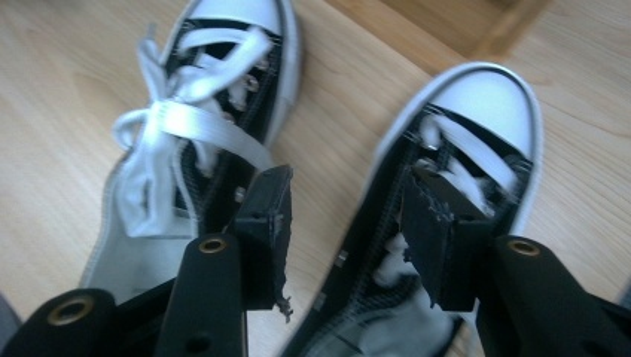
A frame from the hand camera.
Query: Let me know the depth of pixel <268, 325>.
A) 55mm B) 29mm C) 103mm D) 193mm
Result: D)
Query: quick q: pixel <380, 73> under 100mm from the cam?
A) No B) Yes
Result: A)
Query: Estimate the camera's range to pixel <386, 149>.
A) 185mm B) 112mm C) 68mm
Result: A)
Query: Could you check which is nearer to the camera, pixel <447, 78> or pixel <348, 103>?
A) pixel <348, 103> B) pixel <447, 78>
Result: B)
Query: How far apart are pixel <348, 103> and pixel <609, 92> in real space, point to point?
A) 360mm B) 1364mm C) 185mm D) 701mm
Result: C)
